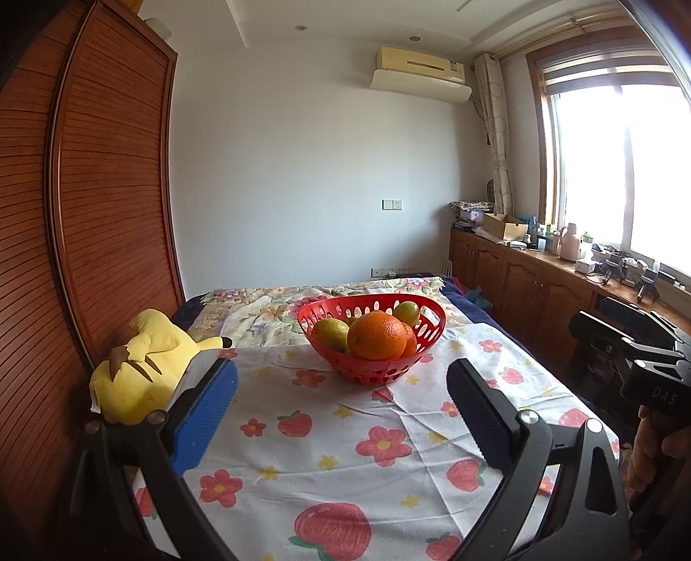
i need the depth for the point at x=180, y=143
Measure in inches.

66.7 inches.

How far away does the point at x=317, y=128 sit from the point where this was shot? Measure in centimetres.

184.9 centimetres.

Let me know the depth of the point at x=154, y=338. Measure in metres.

0.564 metres.

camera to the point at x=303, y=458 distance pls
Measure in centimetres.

27.4 centimetres.

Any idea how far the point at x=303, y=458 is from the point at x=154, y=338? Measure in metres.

0.543 metres.

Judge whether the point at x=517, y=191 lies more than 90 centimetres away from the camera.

Yes.

